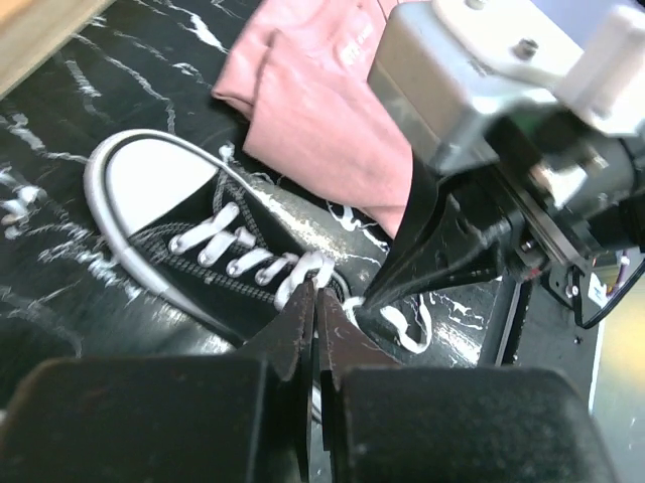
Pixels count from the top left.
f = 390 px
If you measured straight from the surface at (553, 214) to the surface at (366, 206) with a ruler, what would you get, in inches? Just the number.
8

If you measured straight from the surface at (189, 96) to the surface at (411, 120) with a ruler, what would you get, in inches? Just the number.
9

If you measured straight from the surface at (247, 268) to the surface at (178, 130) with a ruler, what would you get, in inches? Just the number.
5

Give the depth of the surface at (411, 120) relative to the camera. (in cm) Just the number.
10

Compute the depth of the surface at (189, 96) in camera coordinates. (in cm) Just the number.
29

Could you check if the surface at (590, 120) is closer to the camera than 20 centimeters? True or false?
True.

